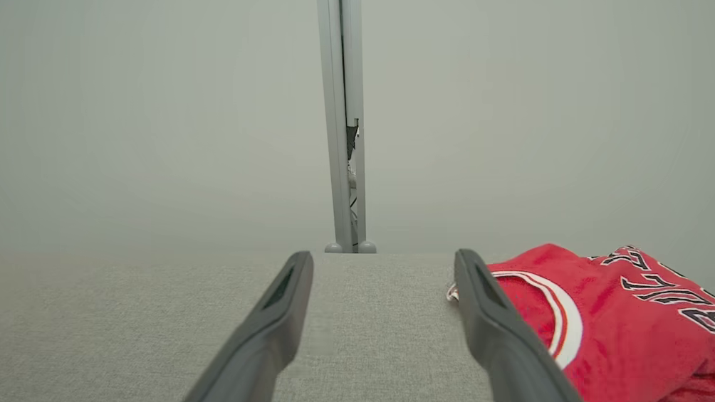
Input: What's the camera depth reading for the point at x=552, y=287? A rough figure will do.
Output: The depth is 27 cm.
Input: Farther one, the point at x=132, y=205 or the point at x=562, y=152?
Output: The point at x=132, y=205 is deeper.
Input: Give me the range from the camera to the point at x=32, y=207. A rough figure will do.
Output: The camera is 76 cm from the point at x=32, y=207.
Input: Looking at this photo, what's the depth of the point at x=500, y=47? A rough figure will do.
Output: It's about 58 cm away.
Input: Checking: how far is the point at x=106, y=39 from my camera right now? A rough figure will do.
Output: I'd estimate 62 cm.
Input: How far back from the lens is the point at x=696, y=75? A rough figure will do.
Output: That's 55 cm.
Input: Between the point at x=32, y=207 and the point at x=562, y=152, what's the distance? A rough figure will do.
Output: Estimated: 108 cm.
